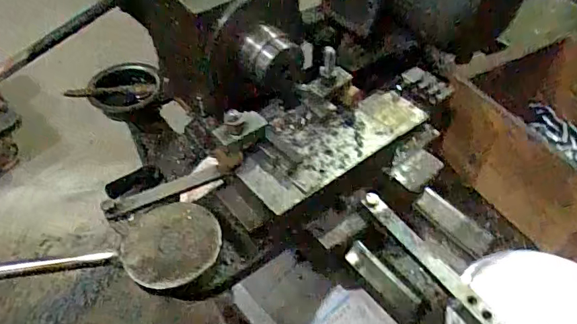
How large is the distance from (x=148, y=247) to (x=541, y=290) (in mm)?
401

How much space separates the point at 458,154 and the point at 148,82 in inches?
21.43

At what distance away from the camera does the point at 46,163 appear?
179.9 cm

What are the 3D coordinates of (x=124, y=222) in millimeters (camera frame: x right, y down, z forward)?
(-177, 65, 489)

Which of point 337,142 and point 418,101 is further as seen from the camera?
point 418,101

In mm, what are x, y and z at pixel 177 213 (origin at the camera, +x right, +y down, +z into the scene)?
(-120, 55, 489)

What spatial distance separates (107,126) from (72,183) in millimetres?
252

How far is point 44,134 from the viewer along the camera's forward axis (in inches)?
71.65

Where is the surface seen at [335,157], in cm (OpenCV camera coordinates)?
(5.1, -0.5, 50.0)

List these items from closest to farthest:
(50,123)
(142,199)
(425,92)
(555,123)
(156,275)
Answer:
(156,275)
(142,199)
(425,92)
(555,123)
(50,123)

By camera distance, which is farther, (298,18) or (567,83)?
(567,83)

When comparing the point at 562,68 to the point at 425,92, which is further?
the point at 562,68

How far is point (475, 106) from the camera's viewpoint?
2.074 feet

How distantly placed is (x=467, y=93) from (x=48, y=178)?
5.358ft

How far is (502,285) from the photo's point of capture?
458mm

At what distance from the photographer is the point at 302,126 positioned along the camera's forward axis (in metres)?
0.528

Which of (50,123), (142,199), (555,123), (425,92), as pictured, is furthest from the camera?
(50,123)

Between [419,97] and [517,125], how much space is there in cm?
14.1

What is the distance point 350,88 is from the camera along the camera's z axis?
21.29 inches

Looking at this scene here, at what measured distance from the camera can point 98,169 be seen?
71.92 inches

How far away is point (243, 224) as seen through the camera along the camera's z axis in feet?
1.643

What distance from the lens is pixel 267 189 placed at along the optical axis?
0.474 meters

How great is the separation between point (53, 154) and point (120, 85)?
119.5 cm
